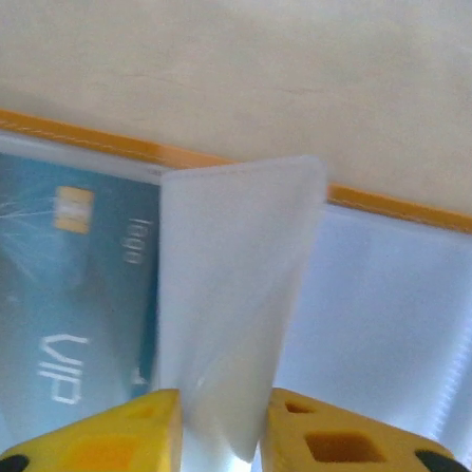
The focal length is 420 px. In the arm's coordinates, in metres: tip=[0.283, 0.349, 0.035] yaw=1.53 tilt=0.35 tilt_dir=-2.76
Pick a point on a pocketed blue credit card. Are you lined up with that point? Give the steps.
Pocketed blue credit card: pixel (52, 308)
Going straight down, the gripper lands at: (219, 411)
Offset right in the image ~ -0.046 m
Offset up in the image ~ 0.018 m
Image right, in the arm's axes = (cos(yaw), sin(yaw)) = (cos(1.53), sin(1.53)) = (0.041, 0.999)
Image up, in the arm's axes = (-sin(yaw), cos(yaw)) = (-0.999, 0.041)
Move = offset right * image right + offset up * image up = -0.046 * (0.041, 0.999) + 0.018 * (-0.999, 0.041) = (-0.020, -0.045) m
Goal = tip + move = (0.283, 0.349) + (-0.020, -0.045) = (0.263, 0.304) m
Length of the move = sqrt((-0.020)**2 + (-0.045)**2) = 0.049 m
Lined up (within 0.02 m)? 0.049 >= 0.02, so no
